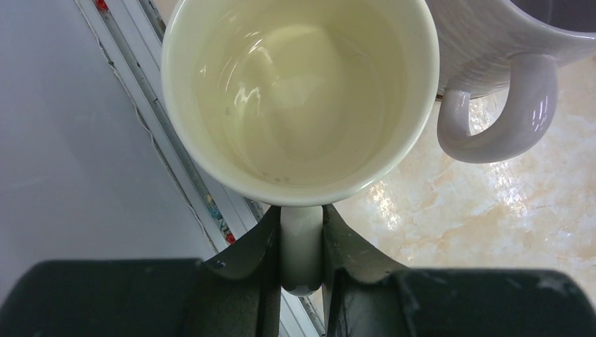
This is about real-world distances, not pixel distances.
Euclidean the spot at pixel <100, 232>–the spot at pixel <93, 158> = 4.6 centimetres
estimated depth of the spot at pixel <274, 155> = 13.4 centimetres
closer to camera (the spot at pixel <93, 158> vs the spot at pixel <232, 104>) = The spot at pixel <232, 104>
